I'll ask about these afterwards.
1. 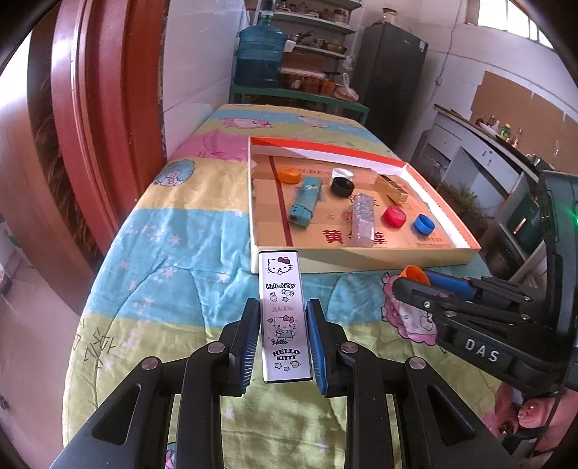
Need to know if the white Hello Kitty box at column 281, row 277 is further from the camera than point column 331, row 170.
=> No
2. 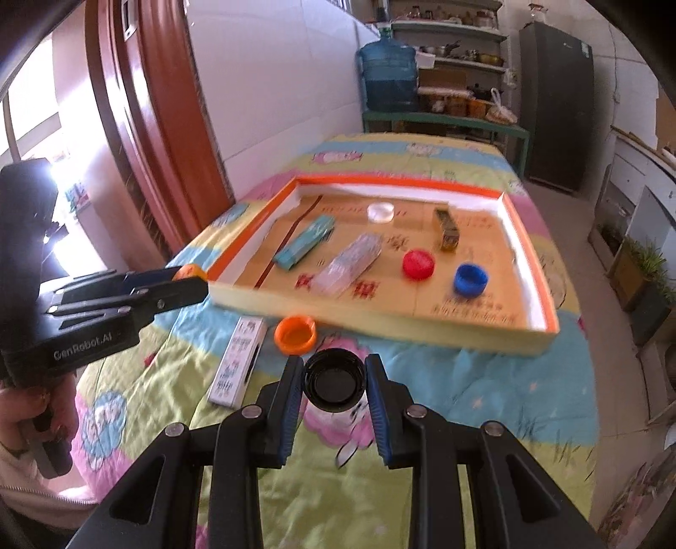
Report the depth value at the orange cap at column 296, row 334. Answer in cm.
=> 19.8
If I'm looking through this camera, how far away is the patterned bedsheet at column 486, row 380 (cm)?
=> 15.3
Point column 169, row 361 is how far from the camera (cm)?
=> 19.5
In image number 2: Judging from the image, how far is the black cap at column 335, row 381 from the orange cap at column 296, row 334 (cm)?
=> 8.8
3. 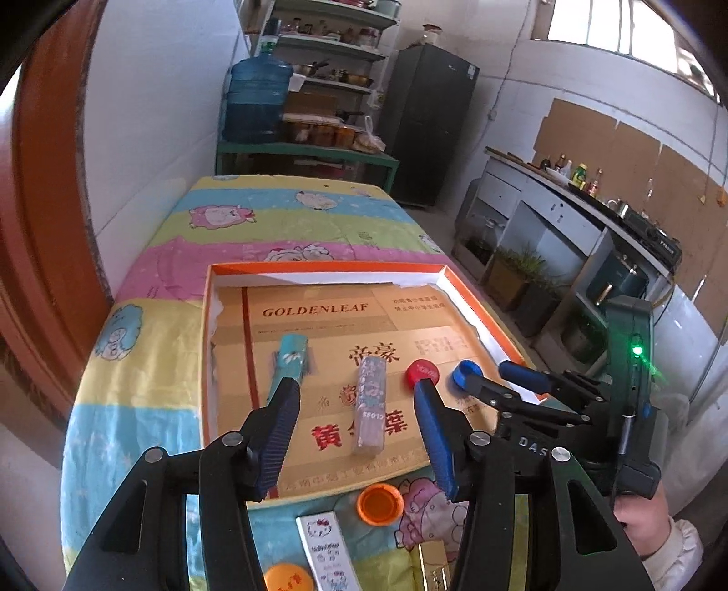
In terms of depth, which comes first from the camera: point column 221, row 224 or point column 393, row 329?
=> point column 393, row 329
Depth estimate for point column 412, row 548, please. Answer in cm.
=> 13.7
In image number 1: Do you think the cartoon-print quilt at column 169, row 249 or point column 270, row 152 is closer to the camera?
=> cartoon-print quilt at column 169, row 249
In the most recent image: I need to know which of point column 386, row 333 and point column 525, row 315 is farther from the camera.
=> point column 525, row 315
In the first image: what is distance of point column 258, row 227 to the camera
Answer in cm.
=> 21.4
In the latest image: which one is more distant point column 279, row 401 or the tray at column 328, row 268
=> tray at column 328, row 268
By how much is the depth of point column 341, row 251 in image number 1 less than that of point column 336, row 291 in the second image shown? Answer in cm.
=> 4.5
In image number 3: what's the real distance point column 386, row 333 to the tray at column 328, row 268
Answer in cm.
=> 9.8
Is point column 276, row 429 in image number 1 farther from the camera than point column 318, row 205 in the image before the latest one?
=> No
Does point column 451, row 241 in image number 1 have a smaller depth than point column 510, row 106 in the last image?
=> Yes
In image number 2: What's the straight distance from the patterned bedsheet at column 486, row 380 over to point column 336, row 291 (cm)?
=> 13.7
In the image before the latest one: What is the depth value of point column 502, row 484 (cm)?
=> 4.2
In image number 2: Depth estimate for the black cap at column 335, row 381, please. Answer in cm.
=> 11.6
